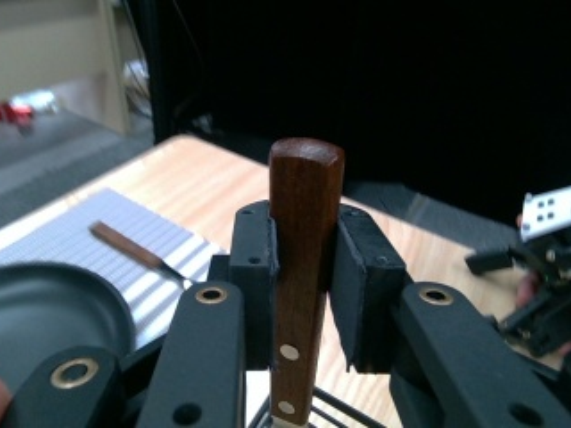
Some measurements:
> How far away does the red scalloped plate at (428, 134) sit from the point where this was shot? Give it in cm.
No red scalloped plate in view, so I can't say.
> Compute the depth of the surface at (527, 107) in camera coordinates. Give it in cm.
About 85.7 cm.
> Would you say the surface at (427, 188) sits under 200 cm away from the camera?
Yes.
